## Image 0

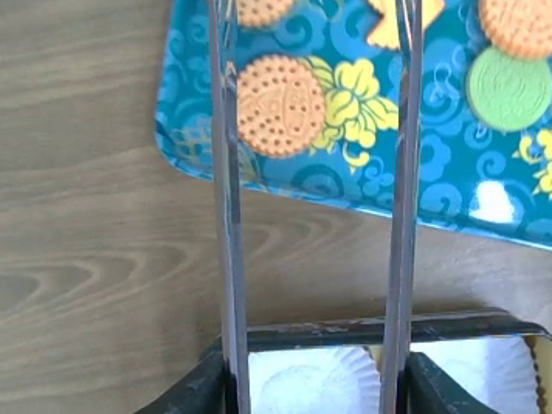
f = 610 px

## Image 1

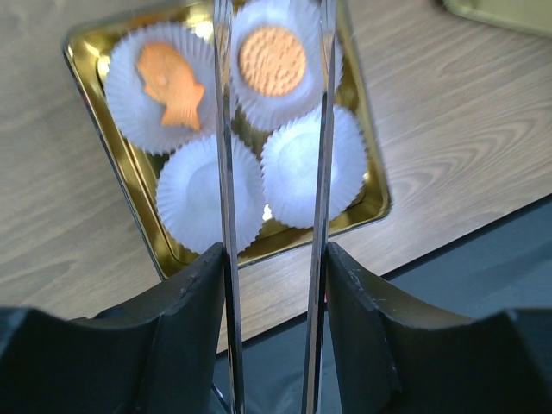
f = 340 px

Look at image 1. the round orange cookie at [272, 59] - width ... 4.8 cm.
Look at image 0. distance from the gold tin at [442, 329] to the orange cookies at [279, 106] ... 13.3 cm.
